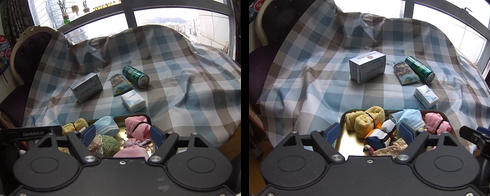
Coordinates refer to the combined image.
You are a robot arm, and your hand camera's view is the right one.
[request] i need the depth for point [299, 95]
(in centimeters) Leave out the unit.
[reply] 33.6
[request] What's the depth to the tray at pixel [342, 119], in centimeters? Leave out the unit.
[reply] 27.1
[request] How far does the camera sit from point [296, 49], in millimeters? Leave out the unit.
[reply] 442
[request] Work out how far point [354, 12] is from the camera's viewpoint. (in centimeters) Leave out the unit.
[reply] 53.4
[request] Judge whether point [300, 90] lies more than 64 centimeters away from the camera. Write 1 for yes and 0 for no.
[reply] 0
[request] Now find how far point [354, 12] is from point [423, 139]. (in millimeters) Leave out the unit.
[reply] 727
